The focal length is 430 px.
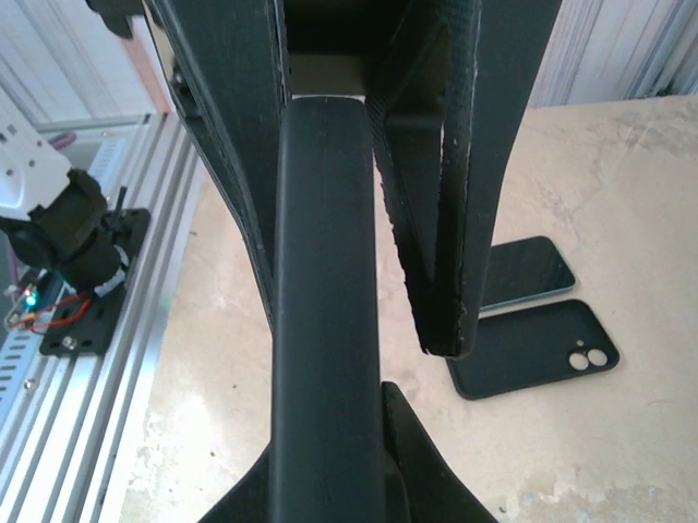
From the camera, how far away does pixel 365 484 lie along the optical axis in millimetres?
52

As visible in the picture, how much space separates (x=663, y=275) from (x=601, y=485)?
23.0 centimetres

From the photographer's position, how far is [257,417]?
388mm

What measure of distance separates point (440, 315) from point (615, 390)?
37.3cm

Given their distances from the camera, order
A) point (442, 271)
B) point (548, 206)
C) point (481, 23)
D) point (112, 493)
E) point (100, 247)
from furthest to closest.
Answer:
point (548, 206) > point (100, 247) > point (112, 493) > point (442, 271) > point (481, 23)

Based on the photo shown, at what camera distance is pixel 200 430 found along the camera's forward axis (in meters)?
0.386

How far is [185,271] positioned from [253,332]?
122 millimetres

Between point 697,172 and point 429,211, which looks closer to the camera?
point 429,211

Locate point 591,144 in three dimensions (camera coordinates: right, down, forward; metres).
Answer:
(0.323, -0.151, 0.562)

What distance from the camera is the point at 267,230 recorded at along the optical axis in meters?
0.078

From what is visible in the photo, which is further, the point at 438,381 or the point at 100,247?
the point at 100,247

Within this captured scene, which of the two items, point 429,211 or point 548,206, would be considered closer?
point 429,211

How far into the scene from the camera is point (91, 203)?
41.5 centimetres

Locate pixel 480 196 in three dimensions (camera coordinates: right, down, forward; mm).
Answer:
(23, -11, 74)

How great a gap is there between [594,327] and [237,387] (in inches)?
13.57

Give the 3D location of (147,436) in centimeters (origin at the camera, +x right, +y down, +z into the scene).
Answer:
(-18.0, 16.1, 38.7)

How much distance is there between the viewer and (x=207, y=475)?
0.363 metres

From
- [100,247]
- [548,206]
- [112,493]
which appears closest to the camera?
[112,493]

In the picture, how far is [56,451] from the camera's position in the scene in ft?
1.269

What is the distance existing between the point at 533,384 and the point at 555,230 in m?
0.190

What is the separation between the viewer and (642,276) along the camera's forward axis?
440mm

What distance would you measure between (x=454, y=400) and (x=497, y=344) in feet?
0.227

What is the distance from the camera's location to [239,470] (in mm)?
363
